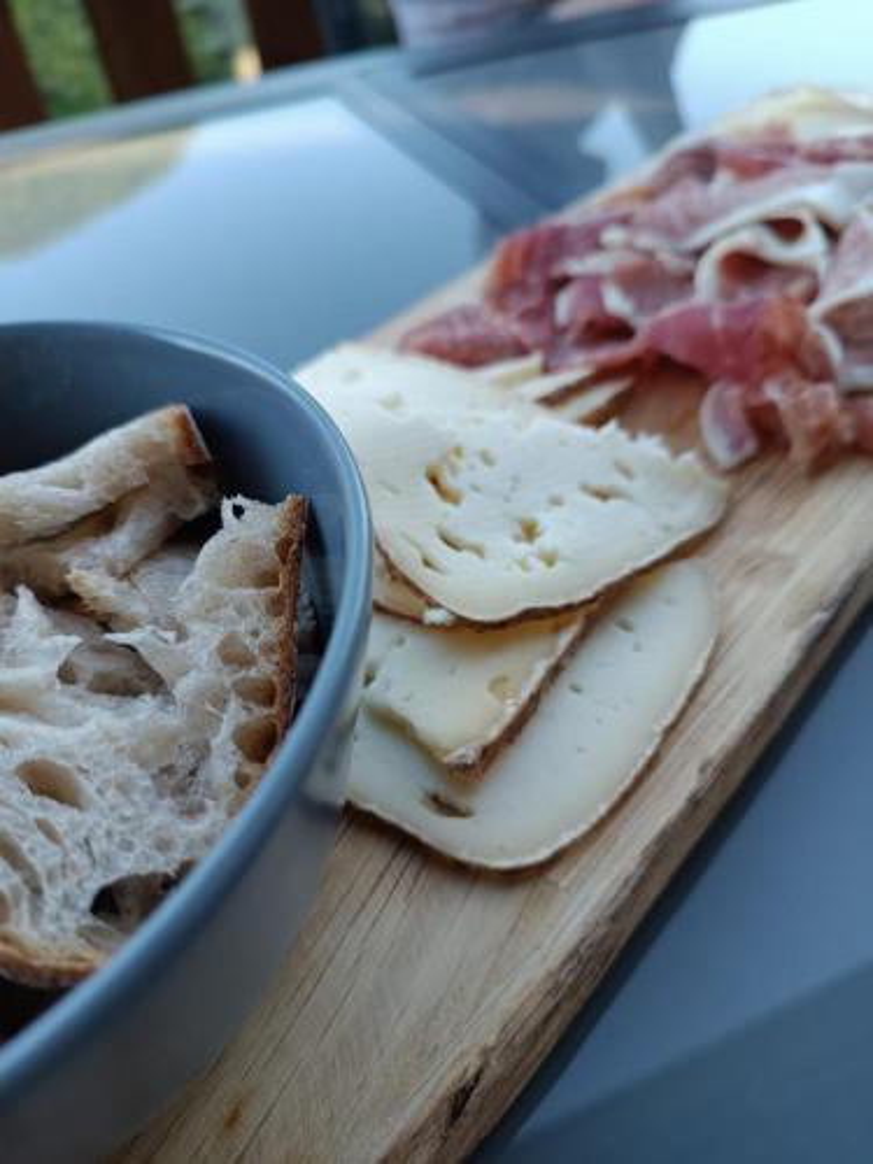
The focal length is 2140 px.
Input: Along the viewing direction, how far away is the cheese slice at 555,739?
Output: 423 mm
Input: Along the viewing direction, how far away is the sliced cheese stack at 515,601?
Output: 435 mm
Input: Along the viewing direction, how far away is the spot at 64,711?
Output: 366 mm
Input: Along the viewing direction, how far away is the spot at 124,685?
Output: 378 mm
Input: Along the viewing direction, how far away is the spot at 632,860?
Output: 403 mm
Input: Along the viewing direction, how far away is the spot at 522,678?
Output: 428 mm
